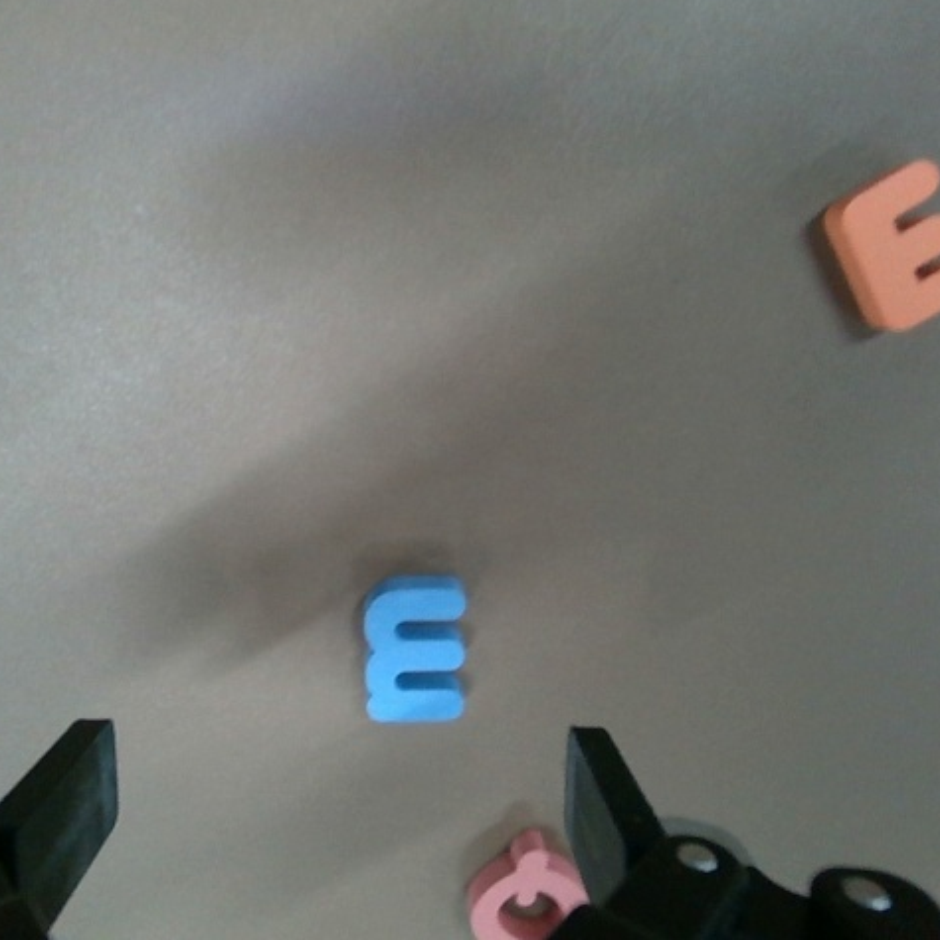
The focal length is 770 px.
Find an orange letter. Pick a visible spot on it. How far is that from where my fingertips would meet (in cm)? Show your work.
Where the fingertips would meet: at (342, 763), depth ~ 16.4 cm
Orange letter: at (887, 252), depth ~ 16.0 cm
Ahead = object depth - fingertip depth = 16.0 - 16.4 = -0.4 cm
Right of the fingertips ~ 11.5 cm
Down from the fingertips ~ -10.9 cm
Total distance = sqrt(ahead**2 + right**2 + down**2) = sqrt((-0.4)**2 + 11.5**2 + (-10.9)**2) = 15.8 cm
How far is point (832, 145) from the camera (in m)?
0.16
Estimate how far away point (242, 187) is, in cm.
16.4
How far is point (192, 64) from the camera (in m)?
0.16
